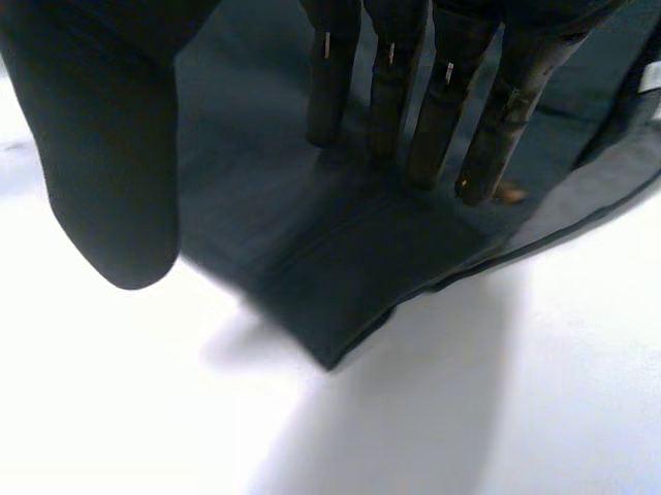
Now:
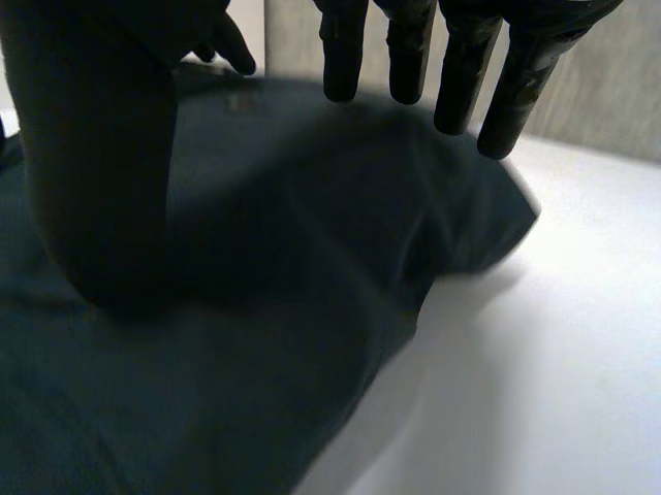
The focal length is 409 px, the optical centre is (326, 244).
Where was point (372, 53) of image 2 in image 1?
out of view
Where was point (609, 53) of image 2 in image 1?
out of view
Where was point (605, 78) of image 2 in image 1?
out of view
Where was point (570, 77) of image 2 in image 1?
out of view
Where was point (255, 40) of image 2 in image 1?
out of view
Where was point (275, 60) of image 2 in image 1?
out of view
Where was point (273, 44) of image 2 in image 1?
out of view
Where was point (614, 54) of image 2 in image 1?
out of view
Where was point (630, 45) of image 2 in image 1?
out of view
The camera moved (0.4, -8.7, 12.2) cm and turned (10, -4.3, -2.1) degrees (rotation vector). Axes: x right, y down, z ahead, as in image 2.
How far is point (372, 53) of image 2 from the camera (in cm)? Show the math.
In image 1: out of view, so can't triangulate
Depth ~ 70.6 cm
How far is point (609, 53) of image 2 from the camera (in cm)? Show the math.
In image 1: out of view, so can't triangulate
Depth ~ 49.6 cm
